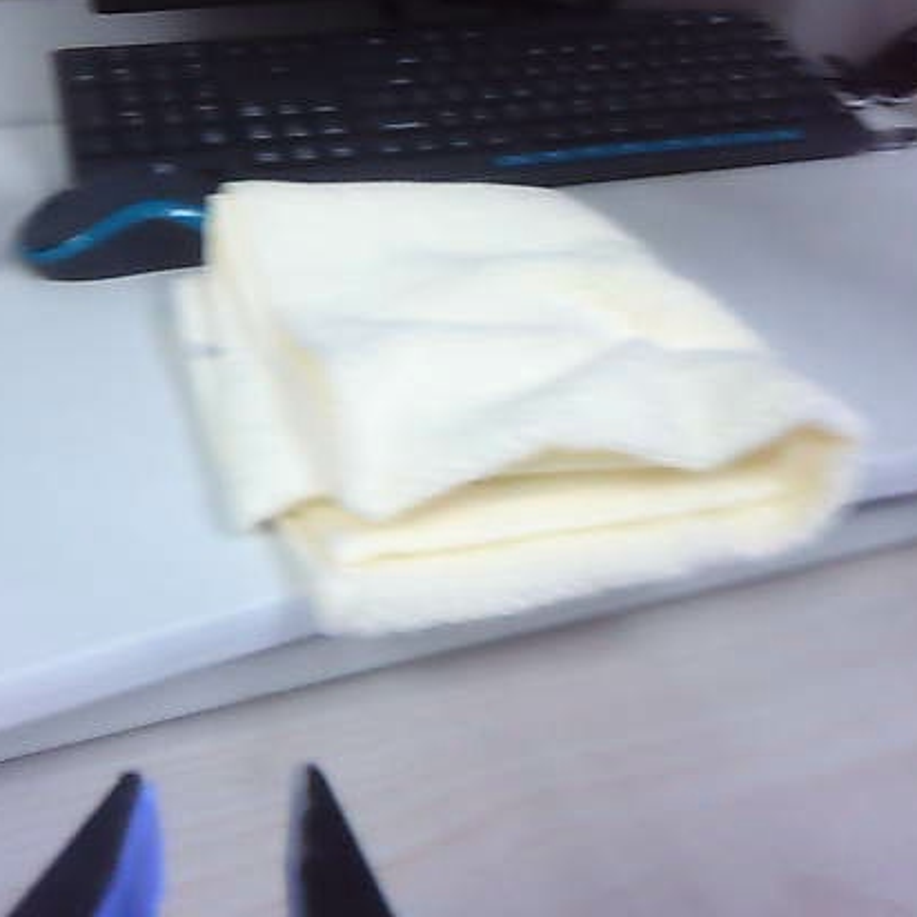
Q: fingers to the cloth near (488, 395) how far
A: roughly 0.220 m
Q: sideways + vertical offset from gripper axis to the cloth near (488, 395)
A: 0.056 m right, 0.070 m down
